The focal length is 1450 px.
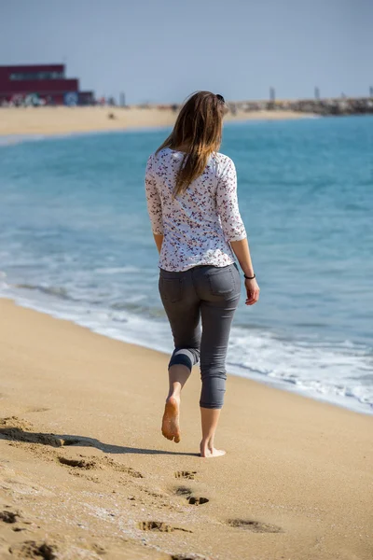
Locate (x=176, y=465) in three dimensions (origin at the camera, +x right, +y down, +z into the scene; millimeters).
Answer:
(-45, 851, 6655)

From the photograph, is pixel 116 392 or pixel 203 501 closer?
pixel 203 501

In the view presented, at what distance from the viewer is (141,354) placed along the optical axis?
11431 millimetres

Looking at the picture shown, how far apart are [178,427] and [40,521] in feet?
6.69

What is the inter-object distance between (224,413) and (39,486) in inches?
130

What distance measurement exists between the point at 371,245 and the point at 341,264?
10.4ft

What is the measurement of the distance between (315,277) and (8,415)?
1091 centimetres

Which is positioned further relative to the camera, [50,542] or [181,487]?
[181,487]

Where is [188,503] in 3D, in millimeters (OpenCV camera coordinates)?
(9, 893, 5790)

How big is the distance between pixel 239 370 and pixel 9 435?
414cm

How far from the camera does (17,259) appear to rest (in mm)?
21195

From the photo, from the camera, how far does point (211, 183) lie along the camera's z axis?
252 inches

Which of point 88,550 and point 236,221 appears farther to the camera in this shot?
point 236,221

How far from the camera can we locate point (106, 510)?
5.15 metres

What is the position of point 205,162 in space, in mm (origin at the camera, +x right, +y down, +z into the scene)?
(84, -512, 6337)

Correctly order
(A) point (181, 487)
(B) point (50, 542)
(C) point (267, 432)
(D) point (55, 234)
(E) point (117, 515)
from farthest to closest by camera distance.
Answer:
(D) point (55, 234)
(C) point (267, 432)
(A) point (181, 487)
(E) point (117, 515)
(B) point (50, 542)

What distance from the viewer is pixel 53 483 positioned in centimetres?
564

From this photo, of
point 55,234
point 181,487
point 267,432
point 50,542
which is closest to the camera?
point 50,542

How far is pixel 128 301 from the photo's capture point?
1563 centimetres

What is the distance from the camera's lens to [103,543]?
444 centimetres

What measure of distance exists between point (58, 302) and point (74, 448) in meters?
8.85

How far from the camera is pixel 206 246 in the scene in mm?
6472

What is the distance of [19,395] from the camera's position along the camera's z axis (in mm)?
8259
